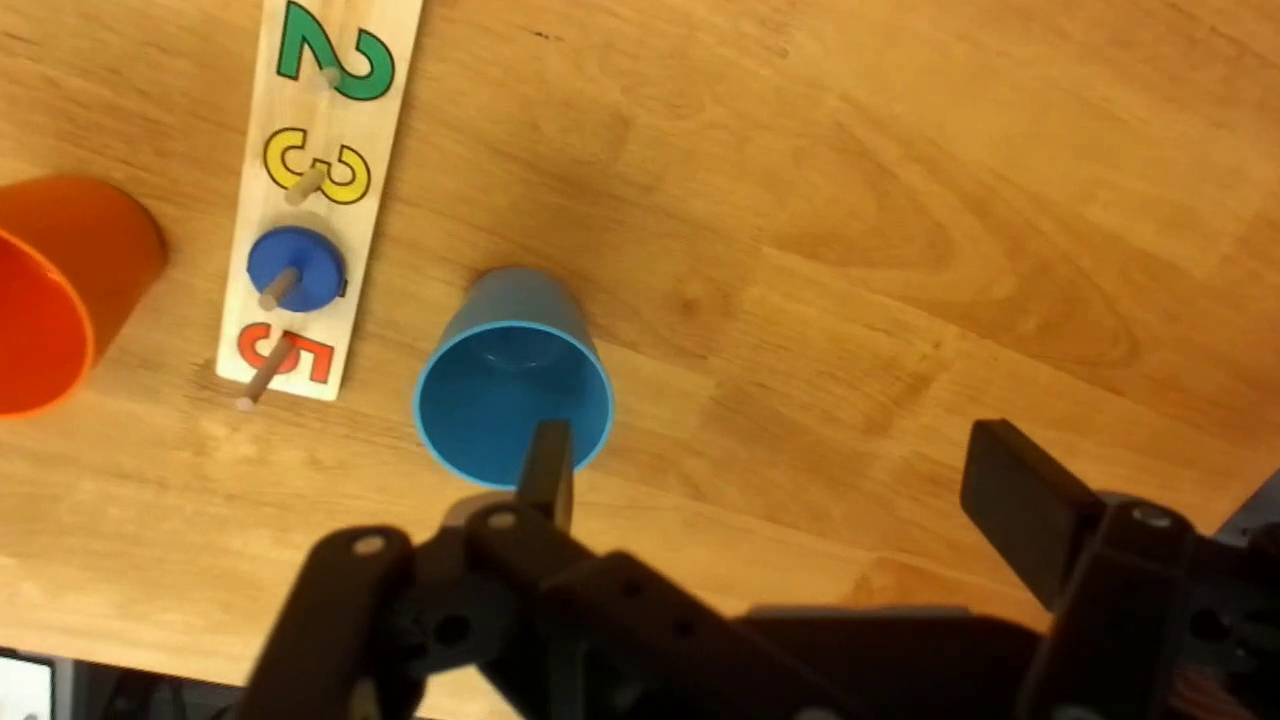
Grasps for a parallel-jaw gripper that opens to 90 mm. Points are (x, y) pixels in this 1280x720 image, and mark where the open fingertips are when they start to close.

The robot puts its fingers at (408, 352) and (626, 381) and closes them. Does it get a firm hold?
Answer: Yes

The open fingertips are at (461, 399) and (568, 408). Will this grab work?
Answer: No

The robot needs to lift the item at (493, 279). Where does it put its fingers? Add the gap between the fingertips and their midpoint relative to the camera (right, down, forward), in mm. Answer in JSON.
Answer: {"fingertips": [[406, 374], [624, 382]], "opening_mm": 90, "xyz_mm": [-52, 7, 307]}

